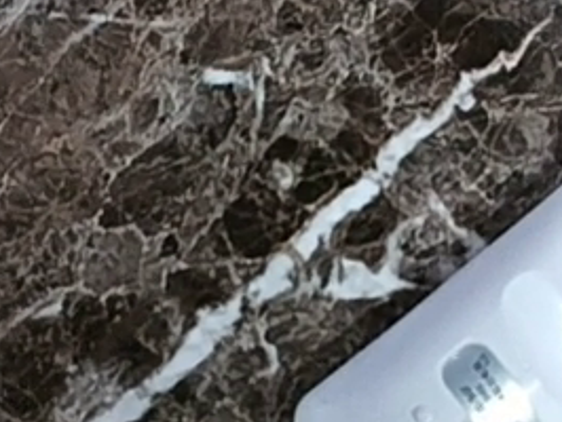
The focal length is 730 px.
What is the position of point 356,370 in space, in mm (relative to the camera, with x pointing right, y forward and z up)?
(15, 146, -33)

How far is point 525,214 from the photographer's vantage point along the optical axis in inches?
6.67

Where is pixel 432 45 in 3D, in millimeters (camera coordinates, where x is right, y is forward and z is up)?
(36, 171, 41)

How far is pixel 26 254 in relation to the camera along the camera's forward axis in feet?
0.484

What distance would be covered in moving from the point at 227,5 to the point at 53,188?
5.7 cm

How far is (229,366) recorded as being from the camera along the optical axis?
5.98 inches

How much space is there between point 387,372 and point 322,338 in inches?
0.76

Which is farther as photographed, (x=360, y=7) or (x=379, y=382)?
(x=360, y=7)

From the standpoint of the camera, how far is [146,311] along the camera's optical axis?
150 mm

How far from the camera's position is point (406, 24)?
17.1cm

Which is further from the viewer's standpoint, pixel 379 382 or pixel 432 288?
pixel 432 288

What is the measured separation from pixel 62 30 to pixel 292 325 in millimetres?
83

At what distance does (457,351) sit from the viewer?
14.1 cm

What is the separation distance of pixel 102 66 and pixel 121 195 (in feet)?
0.096

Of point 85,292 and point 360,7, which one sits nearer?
point 85,292

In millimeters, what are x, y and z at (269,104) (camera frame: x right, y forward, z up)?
(-3, 162, 24)

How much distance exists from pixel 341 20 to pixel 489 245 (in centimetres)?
6.4

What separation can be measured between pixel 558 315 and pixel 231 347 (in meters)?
0.070

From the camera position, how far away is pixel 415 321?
14.9cm

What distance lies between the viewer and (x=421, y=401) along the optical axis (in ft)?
0.453

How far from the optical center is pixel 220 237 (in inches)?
6.13
